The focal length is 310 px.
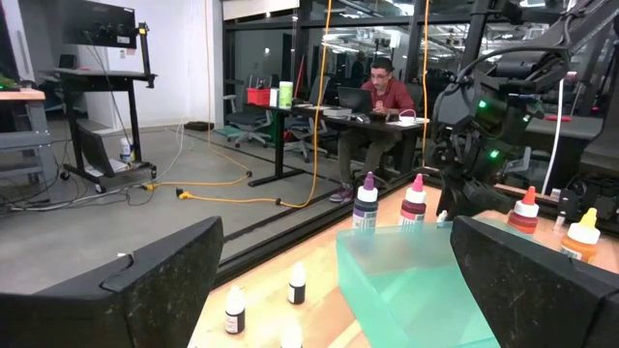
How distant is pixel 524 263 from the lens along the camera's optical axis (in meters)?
0.075

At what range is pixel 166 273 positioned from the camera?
0.073 meters

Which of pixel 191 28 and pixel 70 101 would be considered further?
pixel 191 28

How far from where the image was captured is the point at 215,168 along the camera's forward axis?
10.391 ft

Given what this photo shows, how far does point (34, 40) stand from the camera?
3.216 m

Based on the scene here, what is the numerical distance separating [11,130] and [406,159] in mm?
2780

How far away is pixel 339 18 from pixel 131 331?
400.3cm

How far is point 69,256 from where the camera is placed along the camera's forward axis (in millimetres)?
1657

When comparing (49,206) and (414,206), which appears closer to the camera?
(414,206)

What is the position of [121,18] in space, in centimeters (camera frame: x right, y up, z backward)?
(-152.5, 126.7, -247.5)

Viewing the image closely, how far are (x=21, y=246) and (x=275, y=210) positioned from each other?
58.92 inches

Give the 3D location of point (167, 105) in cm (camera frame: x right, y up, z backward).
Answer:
(-192.6, 95.4, -415.7)

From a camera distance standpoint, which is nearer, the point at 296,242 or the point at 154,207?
the point at 296,242

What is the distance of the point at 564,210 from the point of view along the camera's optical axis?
2.054ft

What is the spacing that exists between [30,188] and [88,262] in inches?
52.57

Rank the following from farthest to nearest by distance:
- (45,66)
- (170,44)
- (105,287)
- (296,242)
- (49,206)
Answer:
1. (170,44)
2. (45,66)
3. (49,206)
4. (296,242)
5. (105,287)

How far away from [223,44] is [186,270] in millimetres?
4819

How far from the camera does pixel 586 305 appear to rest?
0.060 m

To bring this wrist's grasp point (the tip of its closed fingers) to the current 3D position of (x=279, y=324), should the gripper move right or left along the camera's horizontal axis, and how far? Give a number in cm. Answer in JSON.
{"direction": "left", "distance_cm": 4.4}

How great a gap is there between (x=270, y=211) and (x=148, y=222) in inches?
32.65

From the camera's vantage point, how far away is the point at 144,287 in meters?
0.065

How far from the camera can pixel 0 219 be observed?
195.3cm

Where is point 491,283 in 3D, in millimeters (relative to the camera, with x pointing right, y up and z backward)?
(50, -30, -86)

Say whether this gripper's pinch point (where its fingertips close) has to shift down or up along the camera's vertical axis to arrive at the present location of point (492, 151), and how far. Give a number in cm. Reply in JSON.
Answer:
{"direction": "up", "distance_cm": 5.3}

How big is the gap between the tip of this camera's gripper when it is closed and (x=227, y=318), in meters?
0.245

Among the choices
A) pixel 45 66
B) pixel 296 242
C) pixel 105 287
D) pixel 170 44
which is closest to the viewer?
pixel 105 287

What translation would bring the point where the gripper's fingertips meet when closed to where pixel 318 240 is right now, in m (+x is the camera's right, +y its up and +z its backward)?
(0.000, -0.079, -0.380)
